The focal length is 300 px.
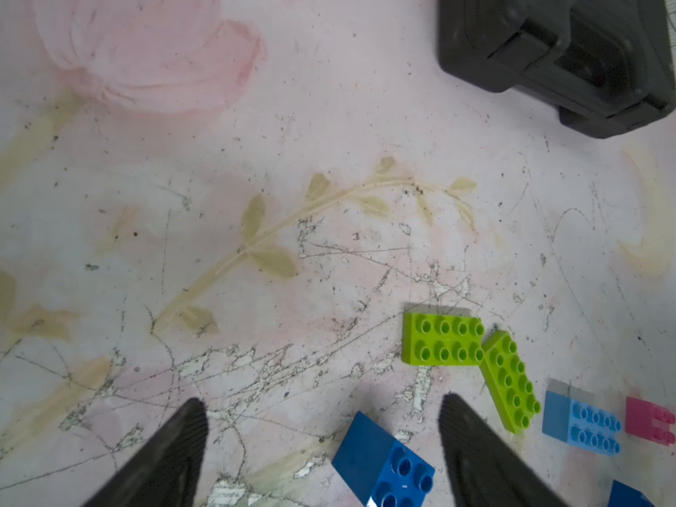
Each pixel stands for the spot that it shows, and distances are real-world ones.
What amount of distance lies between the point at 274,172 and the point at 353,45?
11.1 centimetres

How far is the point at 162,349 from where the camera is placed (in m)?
0.149

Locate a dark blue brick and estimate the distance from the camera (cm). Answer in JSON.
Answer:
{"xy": [383, 466], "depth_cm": 15.8}

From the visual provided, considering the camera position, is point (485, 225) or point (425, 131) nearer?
point (425, 131)

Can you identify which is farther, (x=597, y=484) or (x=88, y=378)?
(x=597, y=484)

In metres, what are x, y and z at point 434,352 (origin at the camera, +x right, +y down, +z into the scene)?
(0.064, 0.061, 0.211)

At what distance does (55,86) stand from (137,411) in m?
0.151

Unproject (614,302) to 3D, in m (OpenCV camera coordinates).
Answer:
(0.284, 0.047, 0.330)

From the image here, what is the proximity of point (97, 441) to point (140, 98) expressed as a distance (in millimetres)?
157

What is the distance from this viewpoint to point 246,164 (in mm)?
175

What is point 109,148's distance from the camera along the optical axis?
0.145m

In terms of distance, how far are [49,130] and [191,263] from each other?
0.282 feet

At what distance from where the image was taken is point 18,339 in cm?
12.6

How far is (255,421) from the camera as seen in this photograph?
0.167 m

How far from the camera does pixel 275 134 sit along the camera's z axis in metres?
0.184

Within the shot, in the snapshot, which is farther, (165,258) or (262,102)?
(262,102)

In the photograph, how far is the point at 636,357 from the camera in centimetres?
33.9

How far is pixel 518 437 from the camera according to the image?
0.255 m
